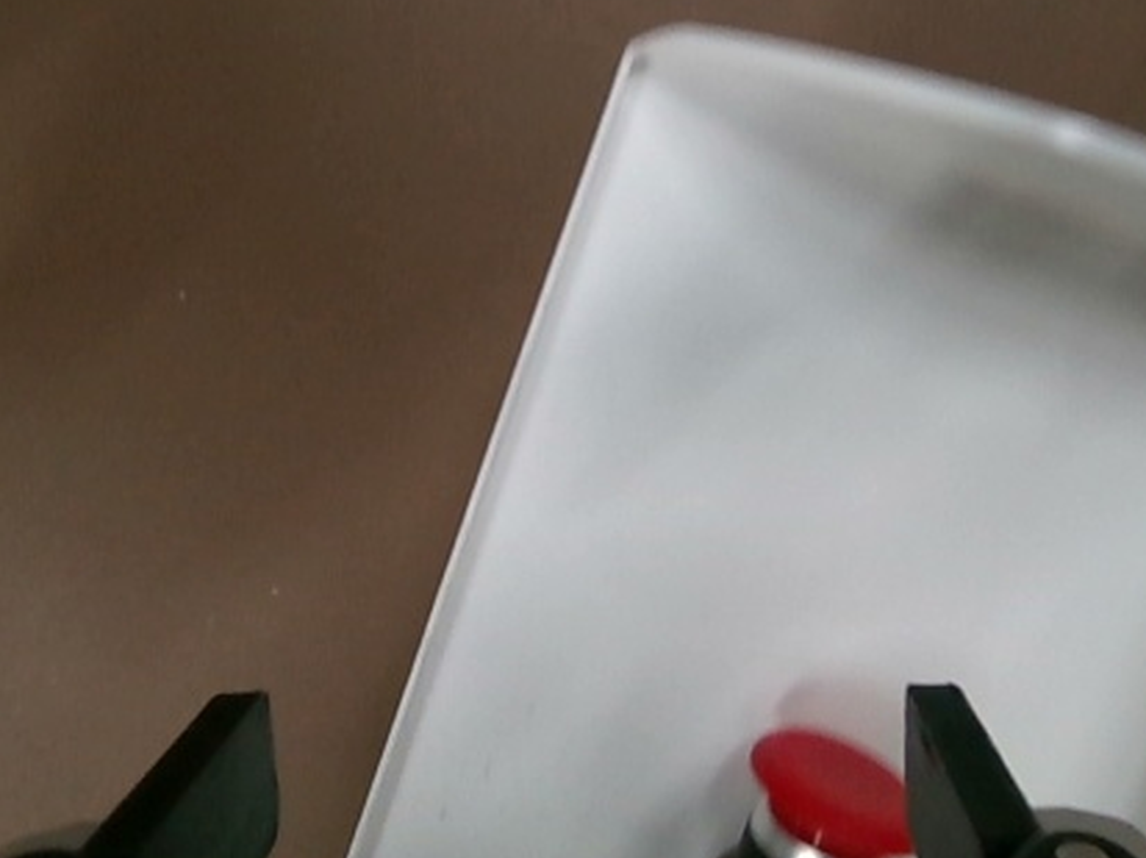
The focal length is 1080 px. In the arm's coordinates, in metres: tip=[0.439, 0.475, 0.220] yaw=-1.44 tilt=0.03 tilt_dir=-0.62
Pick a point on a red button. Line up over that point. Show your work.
Red button: at (836, 798)
Spot straight below the gripper: (601, 560)
Offset right in the picture ≈ 0.045 m
Offset up in the picture ≈ -0.039 m
Picture right, in the arm's axes = (cos(yaw), sin(yaw)) = (cos(-1.44), sin(-1.44)) = (0.130, -0.991)
Picture up, in the arm's axes = (-sin(yaw), cos(yaw)) = (0.991, 0.130)
Move = offset right × picture right + offset up × picture up = 0.045 × (0.130, -0.991) + (-0.039) × (0.991, 0.130) = (-0.033, -0.050) m
New position = tip + move = (0.439, 0.475) + (-0.033, -0.050) = (0.406, 0.425) m
Distance to move = √((-0.033)² + (-0.050)²) = 0.060 m
Lined up before moving (within 0.02 m)? 0.060 ≥ 0.02, so no
